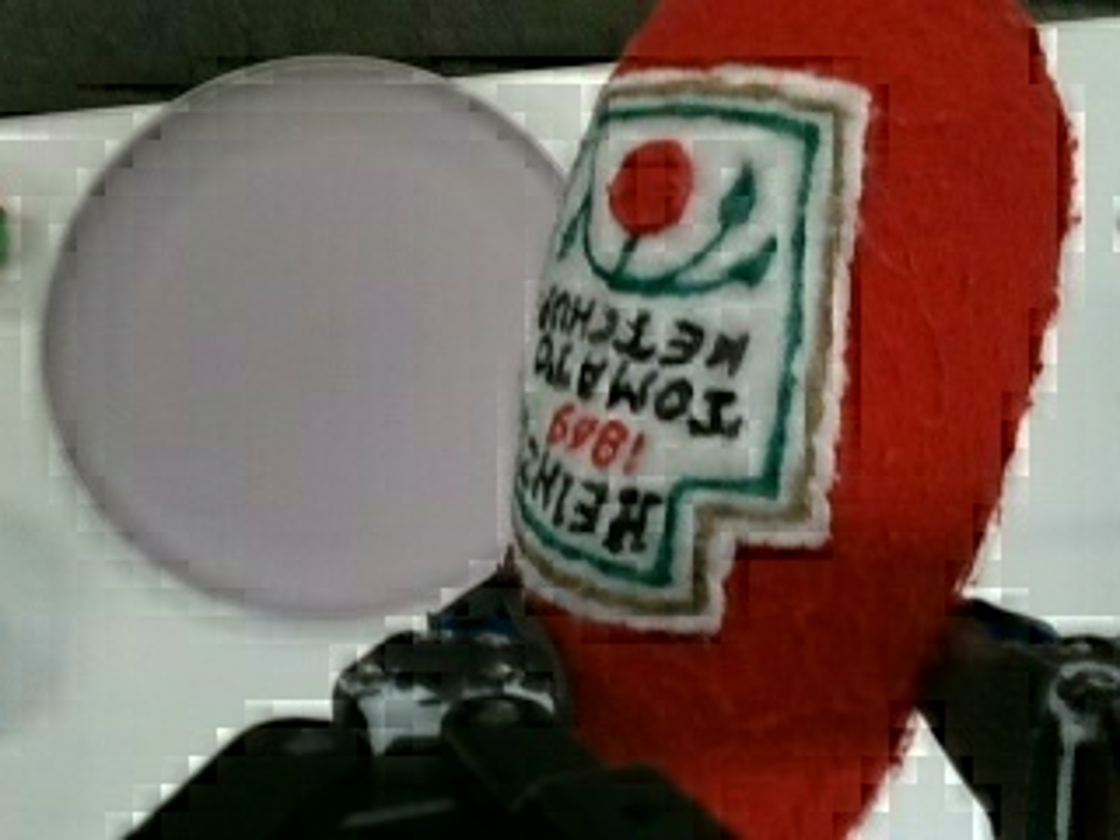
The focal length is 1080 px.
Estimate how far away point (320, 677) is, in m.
0.486
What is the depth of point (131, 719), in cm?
49.3
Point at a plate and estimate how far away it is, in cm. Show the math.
Position in the image: (299, 264)
Edges: (248, 601), (335, 59)
Span in the image = √((335 - 248)² + (601 - 59)²) = 549 px
True span ≈ 23.6 cm
Distance = focal length · true span / span in the image = 1080 · 23.6 / 549 = 46.4 cm
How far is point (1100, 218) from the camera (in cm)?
45.7
